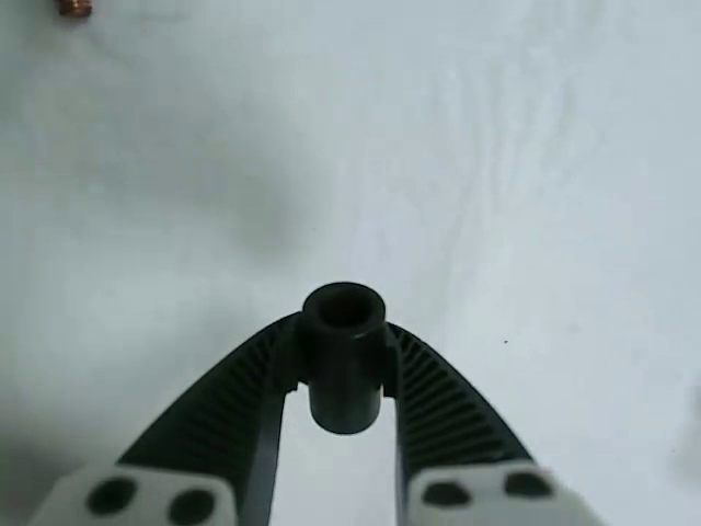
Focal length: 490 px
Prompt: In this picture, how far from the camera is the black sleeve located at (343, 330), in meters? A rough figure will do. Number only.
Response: 0.11

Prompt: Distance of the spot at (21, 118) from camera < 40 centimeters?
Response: yes

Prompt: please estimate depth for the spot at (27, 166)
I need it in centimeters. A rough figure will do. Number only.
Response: 16

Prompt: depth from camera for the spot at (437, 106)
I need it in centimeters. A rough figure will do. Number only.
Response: 16

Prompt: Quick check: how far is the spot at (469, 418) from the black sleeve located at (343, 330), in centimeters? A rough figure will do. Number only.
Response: 4

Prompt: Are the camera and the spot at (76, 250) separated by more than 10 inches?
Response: no

